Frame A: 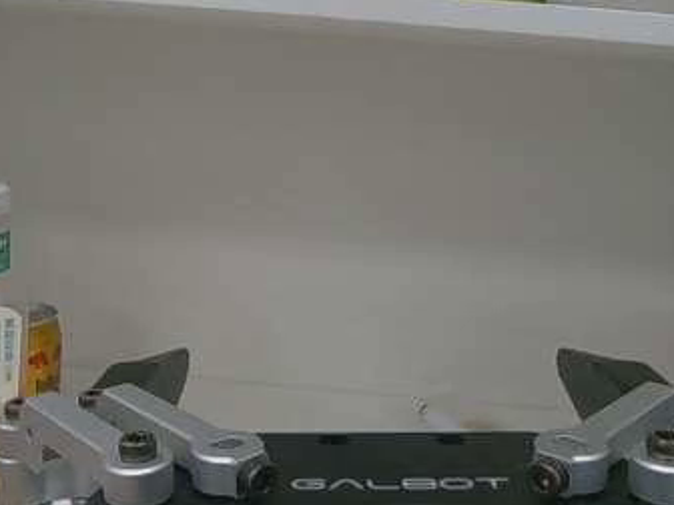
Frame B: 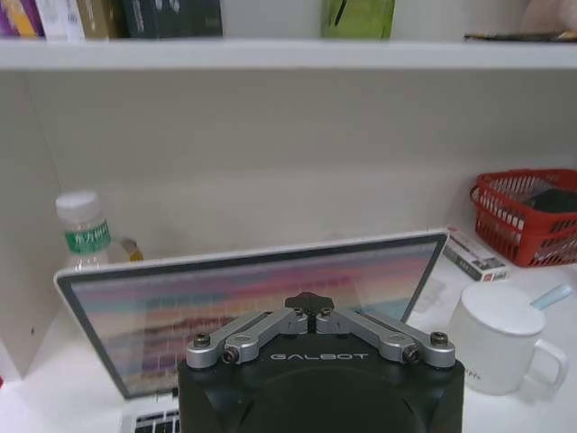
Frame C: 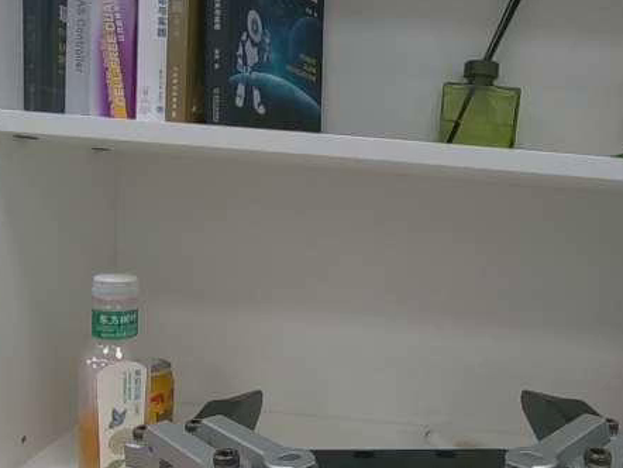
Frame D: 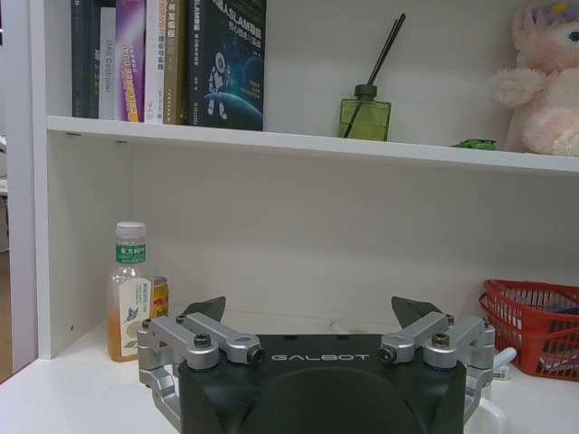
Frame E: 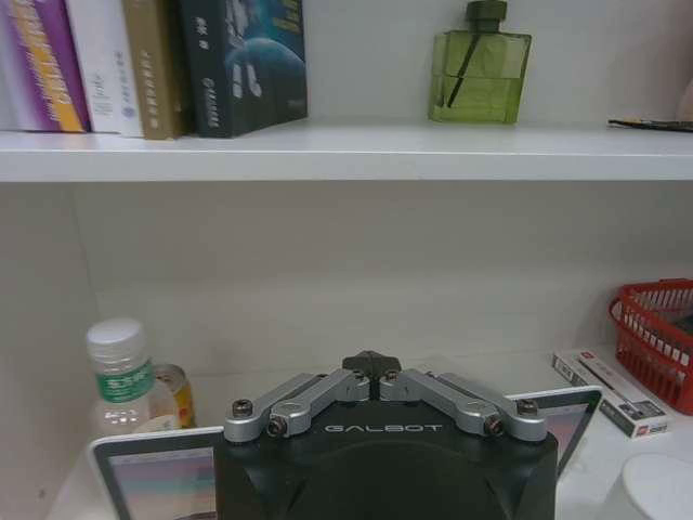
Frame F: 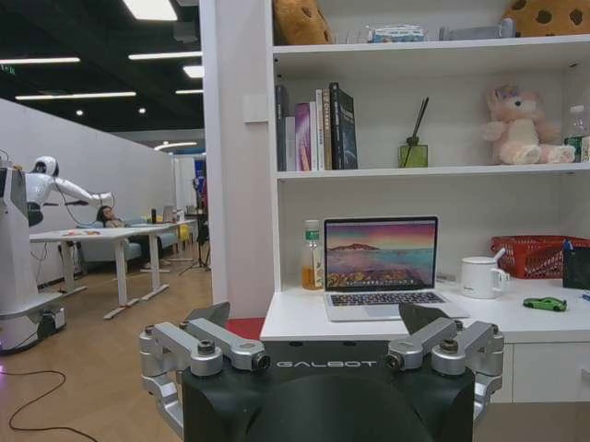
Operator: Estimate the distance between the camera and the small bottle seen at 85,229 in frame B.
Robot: Maybe 35.6 centimetres.
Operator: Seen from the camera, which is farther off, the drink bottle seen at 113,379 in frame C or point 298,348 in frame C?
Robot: Point 298,348 in frame C, it's more distant.
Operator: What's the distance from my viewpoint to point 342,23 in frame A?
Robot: Maybe 46.9 centimetres.
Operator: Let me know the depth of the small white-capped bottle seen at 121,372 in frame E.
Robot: That's 32.4 centimetres.
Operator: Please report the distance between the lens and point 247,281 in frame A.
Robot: I'd estimate 72.9 centimetres.
